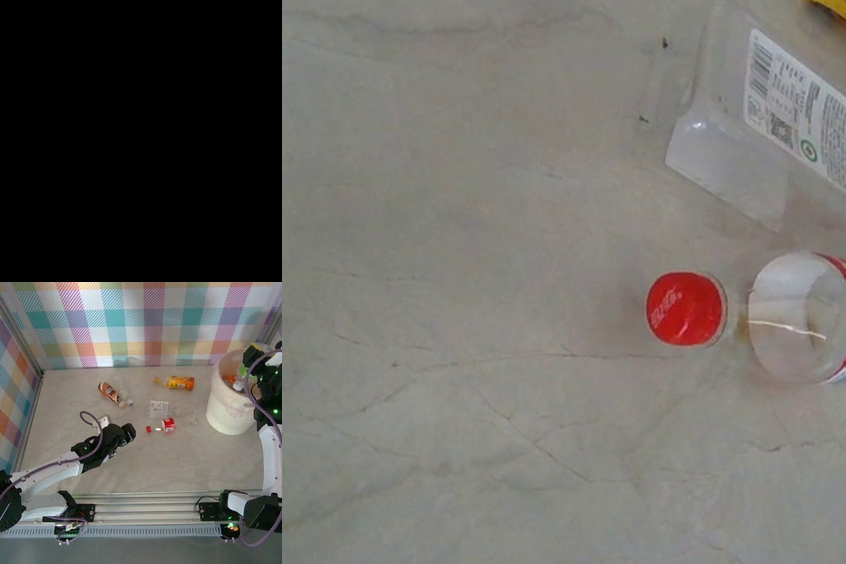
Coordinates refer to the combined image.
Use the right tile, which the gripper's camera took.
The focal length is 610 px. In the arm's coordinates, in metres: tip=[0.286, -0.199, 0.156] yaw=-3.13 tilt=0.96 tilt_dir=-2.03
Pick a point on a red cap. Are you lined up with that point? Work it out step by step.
Red cap: pixel (687, 307)
Where the gripper would land if lowered vertically: (326, 454)
Error right in the image ≈ 0.122 m
Error up in the image ≈ 0.054 m
Image right, in the arm's axes = (cos(yaw), sin(yaw)) = (cos(-3.13), sin(-3.13)) = (-1.000, -0.012)
Image up, in the arm's axes = (-sin(yaw), cos(yaw)) = (0.012, -1.000)
Move = error right × image right + error up × image up = 0.122 × (-1.000, -0.012) + 0.054 × (0.012, -1.000) = (-0.121, -0.055) m
New position = tip + move = (0.286, -0.199) + (-0.121, -0.055) = (0.165, -0.254) m
Distance to move = √((-0.121)² + (-0.055)²) = 0.133 m
Lined up (within 0.02 m)? 0.133 ≥ 0.02, so no
